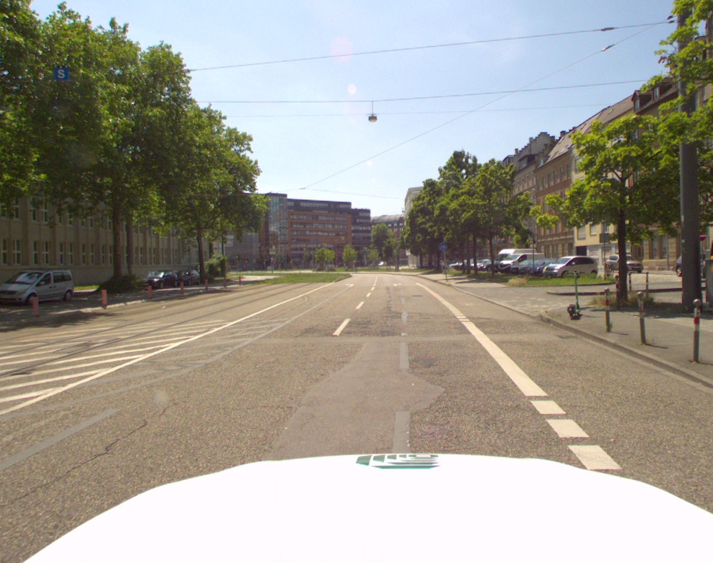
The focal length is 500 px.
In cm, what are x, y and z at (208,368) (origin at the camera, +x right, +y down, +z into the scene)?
(-213, 126, 763)

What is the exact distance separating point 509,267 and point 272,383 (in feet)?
136

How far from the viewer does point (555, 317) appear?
12407mm

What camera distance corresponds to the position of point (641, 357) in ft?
25.2

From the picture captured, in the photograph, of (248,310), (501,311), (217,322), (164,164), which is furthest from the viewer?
(164,164)

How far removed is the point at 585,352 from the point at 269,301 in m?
14.7

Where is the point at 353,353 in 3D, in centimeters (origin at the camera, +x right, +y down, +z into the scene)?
(-3, 120, 859)

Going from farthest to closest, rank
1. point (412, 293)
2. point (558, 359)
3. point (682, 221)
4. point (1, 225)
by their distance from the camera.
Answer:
point (1, 225) → point (412, 293) → point (682, 221) → point (558, 359)

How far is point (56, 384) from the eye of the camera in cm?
682

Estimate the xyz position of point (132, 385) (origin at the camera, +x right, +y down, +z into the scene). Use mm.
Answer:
(-2802, 1297, 6662)

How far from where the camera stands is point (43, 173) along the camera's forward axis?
99.0 ft

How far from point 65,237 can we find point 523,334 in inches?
1834

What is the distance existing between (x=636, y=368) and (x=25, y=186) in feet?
112

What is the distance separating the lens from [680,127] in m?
10.5

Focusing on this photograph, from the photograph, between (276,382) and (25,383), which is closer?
(276,382)

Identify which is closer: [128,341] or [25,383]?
[25,383]

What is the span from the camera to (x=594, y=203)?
13.4m

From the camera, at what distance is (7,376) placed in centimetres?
755

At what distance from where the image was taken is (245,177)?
5156 centimetres

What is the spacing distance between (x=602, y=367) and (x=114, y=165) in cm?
2596

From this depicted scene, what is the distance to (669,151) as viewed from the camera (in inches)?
500

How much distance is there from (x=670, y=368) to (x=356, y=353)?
470 cm
